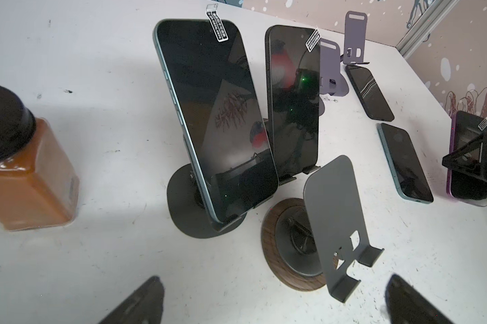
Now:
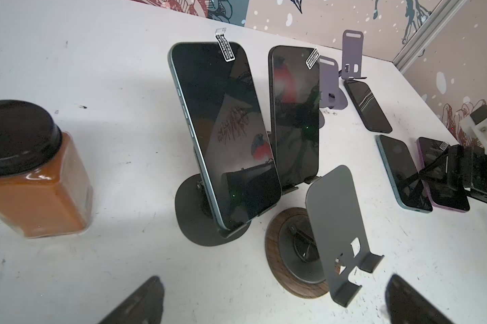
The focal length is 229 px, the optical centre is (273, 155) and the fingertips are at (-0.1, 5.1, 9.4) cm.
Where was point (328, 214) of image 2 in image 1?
[328, 206]
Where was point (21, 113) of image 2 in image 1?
out of view
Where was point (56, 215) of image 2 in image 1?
[36, 207]
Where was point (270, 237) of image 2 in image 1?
[267, 229]
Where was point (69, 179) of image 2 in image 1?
[48, 169]
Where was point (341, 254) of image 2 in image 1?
[339, 248]
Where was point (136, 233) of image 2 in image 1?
[125, 225]
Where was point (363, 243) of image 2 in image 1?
[362, 235]
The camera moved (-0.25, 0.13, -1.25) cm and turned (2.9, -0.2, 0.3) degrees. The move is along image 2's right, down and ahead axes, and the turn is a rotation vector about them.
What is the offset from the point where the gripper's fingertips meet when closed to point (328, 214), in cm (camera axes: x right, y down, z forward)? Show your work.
In image 1: (328, 206)
Lens distortion: small
Corrected for the turn = (328, 206) rotated by (-2.9, 0.2, -0.3) degrees = (330, 218)
Disparity in y = 218 - 214 = 4 px, too small to triangulate
Estimated depth ≈ 19.7 cm
Right of the camera ≈ 4.8 cm
Down from the camera ≈ 4.8 cm
From the fingertips = (right, down, depth) - fingertips = (4.8, 4.8, 19.7) - (-0.1, 5.1, 9.4) = (4.9, -0.3, 10.3) cm
Is that point where the fingertips would close? no
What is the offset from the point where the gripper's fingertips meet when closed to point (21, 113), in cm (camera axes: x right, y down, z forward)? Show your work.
In image 1: out of view, so can't triangulate
Estimated depth ≈ 13.2 cm
Right of the camera = (x - centre x) × depth / focal length = (21 - 273) × 13.2 / 229 = -14.5 cm
Down from the camera = (y - centre y) × depth / focal length = (113 - 155) × 13.2 / 229 = -2.4 cm
From the fingertips = (right, down, depth) - fingertips = (-14.5, -2.4, 13.2) - (-0.1, 5.1, 9.4) = (-14.4, -7.5, 3.8) cm
Is that point where the fingertips would close? no
